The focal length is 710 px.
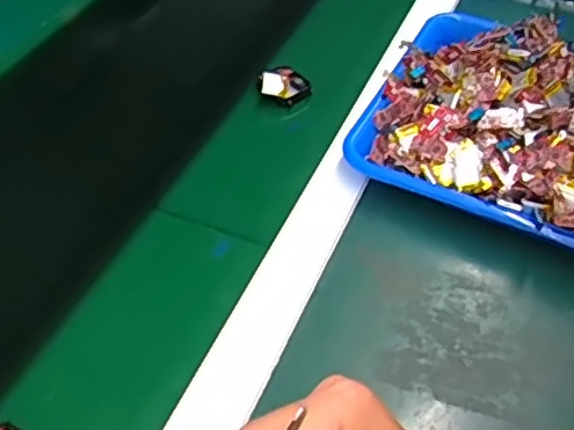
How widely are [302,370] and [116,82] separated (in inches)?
44.09

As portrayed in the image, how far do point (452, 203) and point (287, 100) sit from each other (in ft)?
0.623

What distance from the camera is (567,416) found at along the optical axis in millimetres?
424

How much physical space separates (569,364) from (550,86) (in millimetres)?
227

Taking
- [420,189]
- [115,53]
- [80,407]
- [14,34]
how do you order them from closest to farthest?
1. [80,407]
2. [420,189]
3. [14,34]
4. [115,53]

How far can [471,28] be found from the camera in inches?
25.73

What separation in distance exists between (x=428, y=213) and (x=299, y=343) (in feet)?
0.501

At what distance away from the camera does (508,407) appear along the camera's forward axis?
1.394 feet

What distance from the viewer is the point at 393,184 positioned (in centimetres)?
52.3

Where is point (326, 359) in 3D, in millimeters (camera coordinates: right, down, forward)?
(25, 90, 445)

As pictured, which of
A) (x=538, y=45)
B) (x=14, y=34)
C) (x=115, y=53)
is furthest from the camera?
(x=115, y=53)

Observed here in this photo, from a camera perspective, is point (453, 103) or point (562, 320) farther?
point (453, 103)

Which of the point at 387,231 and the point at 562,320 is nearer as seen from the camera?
the point at 562,320

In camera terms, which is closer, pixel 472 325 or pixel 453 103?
pixel 472 325

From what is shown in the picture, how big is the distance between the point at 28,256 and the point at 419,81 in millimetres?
354

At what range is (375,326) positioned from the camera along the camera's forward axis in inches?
18.31

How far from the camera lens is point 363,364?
1.464ft

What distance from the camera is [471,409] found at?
1.384 feet

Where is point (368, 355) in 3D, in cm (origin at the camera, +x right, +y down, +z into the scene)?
(5.2, 8.8, 45.0)

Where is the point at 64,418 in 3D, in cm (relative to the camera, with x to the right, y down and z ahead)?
(-12.7, 11.7, 42.6)

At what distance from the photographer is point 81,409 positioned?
43.0 cm

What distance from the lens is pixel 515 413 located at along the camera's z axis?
422 mm

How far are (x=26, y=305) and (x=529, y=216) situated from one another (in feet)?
1.356
